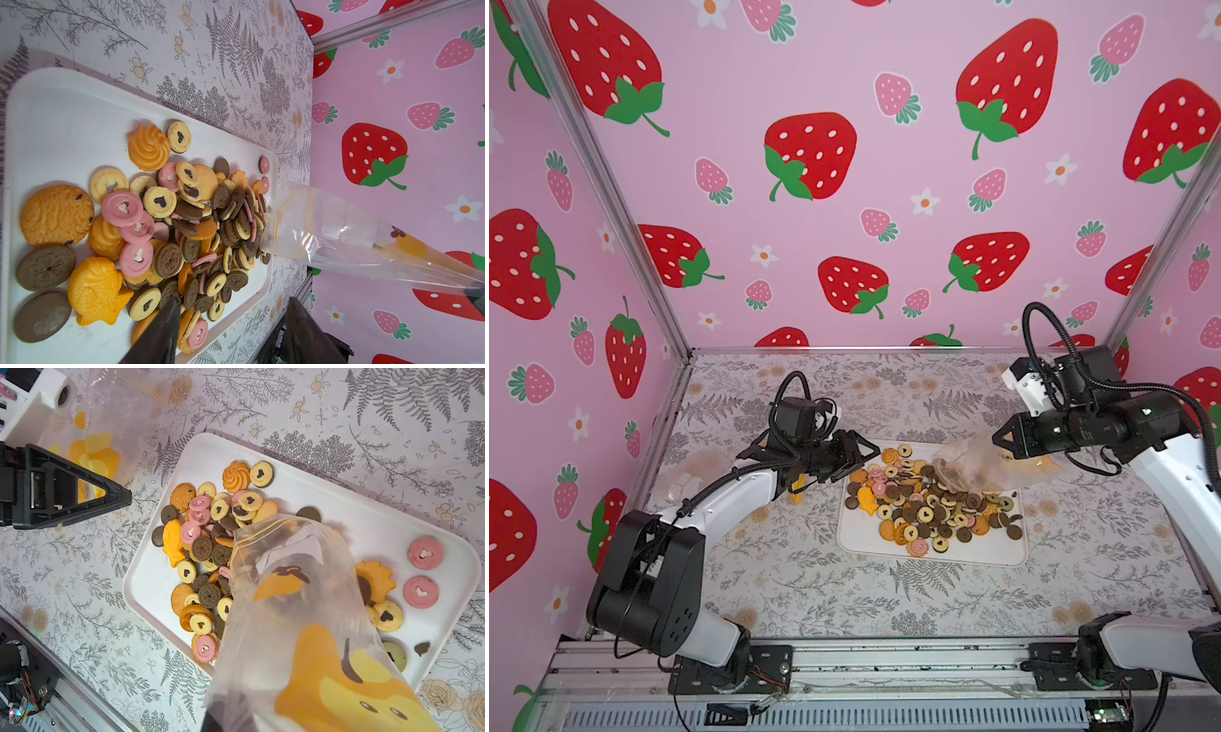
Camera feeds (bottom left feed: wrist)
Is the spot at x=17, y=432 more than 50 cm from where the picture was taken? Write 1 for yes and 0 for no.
0
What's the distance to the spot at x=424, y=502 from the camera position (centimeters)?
About 32.4 cm.
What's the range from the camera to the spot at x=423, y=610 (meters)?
Approximately 0.310 m.
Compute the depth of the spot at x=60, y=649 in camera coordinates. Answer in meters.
That's 0.478 m.
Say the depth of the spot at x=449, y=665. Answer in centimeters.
The depth is 29.8 cm.
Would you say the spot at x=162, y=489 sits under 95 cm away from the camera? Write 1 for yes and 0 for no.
1
